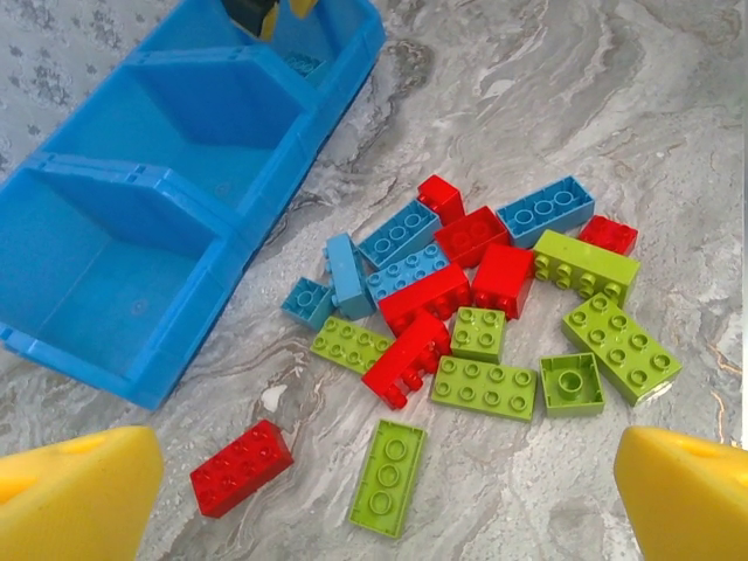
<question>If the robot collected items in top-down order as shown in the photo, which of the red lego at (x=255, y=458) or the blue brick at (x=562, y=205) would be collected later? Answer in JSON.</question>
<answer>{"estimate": "the red lego"}</answer>
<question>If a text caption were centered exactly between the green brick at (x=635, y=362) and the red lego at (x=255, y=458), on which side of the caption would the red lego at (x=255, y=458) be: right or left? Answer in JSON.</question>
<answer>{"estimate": "left"}</answer>
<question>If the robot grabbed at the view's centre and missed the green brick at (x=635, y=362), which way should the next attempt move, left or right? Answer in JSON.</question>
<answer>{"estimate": "right"}</answer>
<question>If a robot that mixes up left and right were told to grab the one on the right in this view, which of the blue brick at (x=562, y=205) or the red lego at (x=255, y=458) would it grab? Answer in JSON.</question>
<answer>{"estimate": "the red lego"}</answer>
